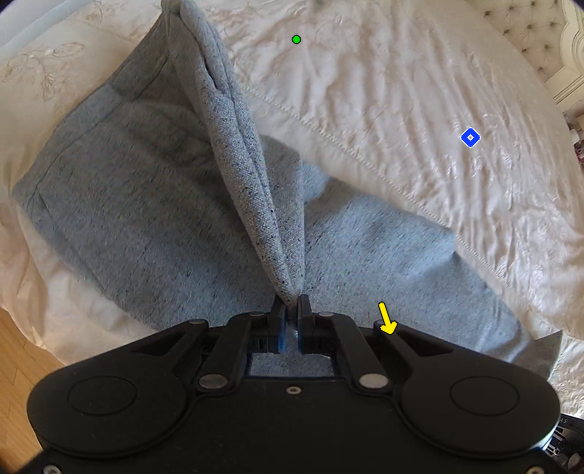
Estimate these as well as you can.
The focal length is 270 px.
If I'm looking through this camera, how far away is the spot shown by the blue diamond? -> 40.9 centimeters.
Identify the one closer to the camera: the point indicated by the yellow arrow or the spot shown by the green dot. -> The point indicated by the yellow arrow.
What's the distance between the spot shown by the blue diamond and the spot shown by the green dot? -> 35.4 centimeters.
